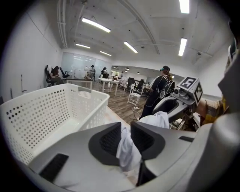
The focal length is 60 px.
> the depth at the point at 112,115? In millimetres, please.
407mm
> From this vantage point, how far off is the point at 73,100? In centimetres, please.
23.5cm
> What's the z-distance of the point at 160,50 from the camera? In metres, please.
2.691m
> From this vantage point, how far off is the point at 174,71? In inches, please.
108.2in
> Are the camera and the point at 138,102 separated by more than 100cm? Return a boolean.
true
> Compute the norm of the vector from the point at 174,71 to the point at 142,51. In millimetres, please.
2781mm
